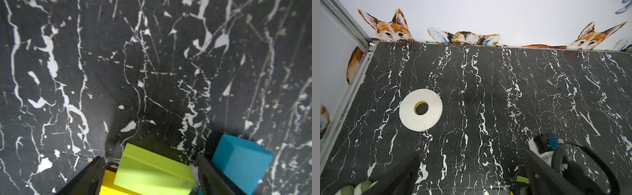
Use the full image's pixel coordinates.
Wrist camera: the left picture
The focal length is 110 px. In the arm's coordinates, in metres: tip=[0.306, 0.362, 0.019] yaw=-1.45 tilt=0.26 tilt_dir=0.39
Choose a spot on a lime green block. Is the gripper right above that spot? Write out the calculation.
Lime green block: pixel (153, 172)
Where the gripper would land: (152, 161)
Offset right in the image ≈ 0.002 m
Offset up in the image ≈ -0.001 m
Image right, in the arm's axes = (cos(yaw), sin(yaw)) = (cos(-1.45), sin(-1.45)) = (0.121, -0.993)
Image up, in the arm's axes = (-sin(yaw), cos(yaw)) = (0.993, 0.121)
Move = offset right · image right + offset up · image up = 0.002 · (0.121, -0.993) + (-0.001) · (0.993, 0.121) = (-0.001, -0.002) m
Goal = tip + move = (0.306, 0.362) + (-0.001, -0.002) = (0.305, 0.360) m
Length of the move = √((-0.001)² + (-0.002)²) = 0.002 m
Lined up (within 0.02 m)? 0.002 < 0.02, so yes
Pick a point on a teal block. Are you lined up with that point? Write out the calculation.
Teal block: pixel (241, 162)
Where the gripper would land: (152, 161)
Offset right in the image ≈ 0.062 m
Offset up in the image ≈ 0.015 m
Image right, in the arm's axes = (cos(yaw), sin(yaw)) = (cos(-1.45), sin(-1.45)) = (0.121, -0.993)
Image up, in the arm's axes = (-sin(yaw), cos(yaw)) = (0.993, 0.121)
Move = offset right · image right + offset up · image up = 0.062 · (0.121, -0.993) + 0.015 · (0.993, 0.121) = (0.022, -0.060) m
Goal = tip + move = (0.306, 0.362) + (0.022, -0.060) = (0.328, 0.302) m
Length of the move = √(0.022² + (-0.060)²) = 0.064 m
Lined up (within 0.02 m)? 0.064 ≥ 0.02, so no
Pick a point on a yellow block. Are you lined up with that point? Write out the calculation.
Yellow block: pixel (108, 185)
Where the gripper would land: (152, 161)
Offset right in the image ≈ -0.037 m
Offset up in the image ≈ -0.018 m
Image right, in the arm's axes = (cos(yaw), sin(yaw)) = (cos(-1.45), sin(-1.45)) = (0.121, -0.993)
Image up, in the arm's axes = (-sin(yaw), cos(yaw)) = (0.993, 0.121)
Move = offset right · image right + offset up · image up = -0.037 · (0.121, -0.993) + (-0.018) · (0.993, 0.121) = (-0.022, 0.035) m
Goal = tip + move = (0.306, 0.362) + (-0.022, 0.035) = (0.284, 0.397) m
Length of the move = √((-0.022)² + 0.035²) = 0.041 m
Lined up (within 0.02 m)? 0.041 ≥ 0.02, so no
